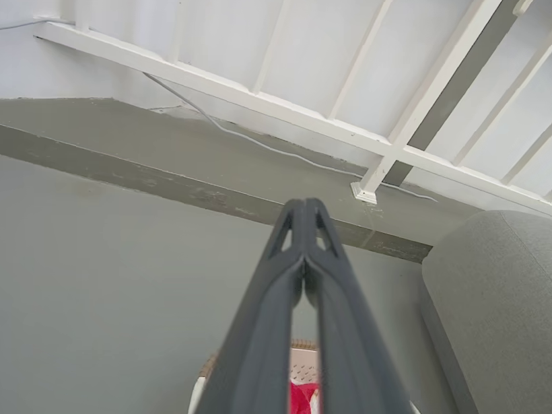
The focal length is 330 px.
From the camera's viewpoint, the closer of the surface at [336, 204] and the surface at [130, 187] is the surface at [130, 187].
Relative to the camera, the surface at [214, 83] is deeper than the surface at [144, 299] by 6.1 in.
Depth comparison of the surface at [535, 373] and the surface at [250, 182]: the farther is the surface at [250, 182].
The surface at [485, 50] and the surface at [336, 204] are 23.6 in apart.
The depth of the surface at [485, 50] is 33.8 in.
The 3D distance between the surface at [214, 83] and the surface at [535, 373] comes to 30.6 in.
